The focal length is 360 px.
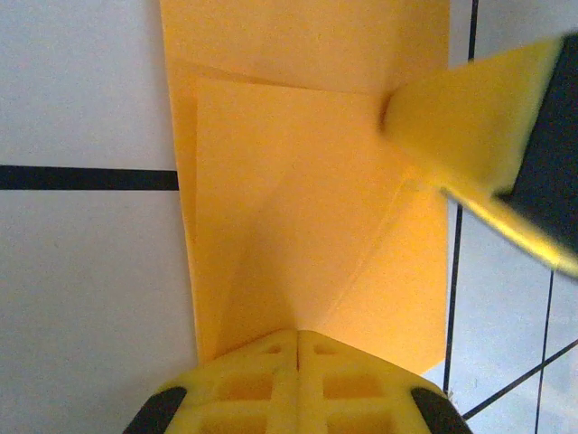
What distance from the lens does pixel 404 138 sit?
0.098 m

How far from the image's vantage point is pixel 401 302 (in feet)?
0.393

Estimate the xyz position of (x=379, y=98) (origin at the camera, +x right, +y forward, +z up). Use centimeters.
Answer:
(2.7, 10.4, 3.5)

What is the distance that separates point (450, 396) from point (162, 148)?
0.484 ft

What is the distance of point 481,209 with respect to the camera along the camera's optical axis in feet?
0.341

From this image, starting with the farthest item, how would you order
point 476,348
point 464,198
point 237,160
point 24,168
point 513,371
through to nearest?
point 513,371 > point 476,348 > point 464,198 > point 237,160 > point 24,168

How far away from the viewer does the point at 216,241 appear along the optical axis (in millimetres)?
79

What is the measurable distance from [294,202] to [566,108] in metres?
0.061

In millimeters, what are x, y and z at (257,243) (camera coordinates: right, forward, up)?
(-7, 85, -6)

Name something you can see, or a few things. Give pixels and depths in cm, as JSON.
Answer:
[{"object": "paper", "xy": [289, 208], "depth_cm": 8.9}]

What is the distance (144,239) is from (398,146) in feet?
0.238

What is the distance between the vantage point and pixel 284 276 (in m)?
0.091

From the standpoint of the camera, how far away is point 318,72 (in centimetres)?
9.1

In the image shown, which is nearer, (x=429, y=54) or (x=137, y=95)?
(x=137, y=95)

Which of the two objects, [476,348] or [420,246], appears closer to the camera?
[420,246]

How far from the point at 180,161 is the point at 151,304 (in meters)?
0.030

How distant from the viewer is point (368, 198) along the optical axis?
0.344 ft

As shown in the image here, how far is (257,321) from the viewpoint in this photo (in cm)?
8.8
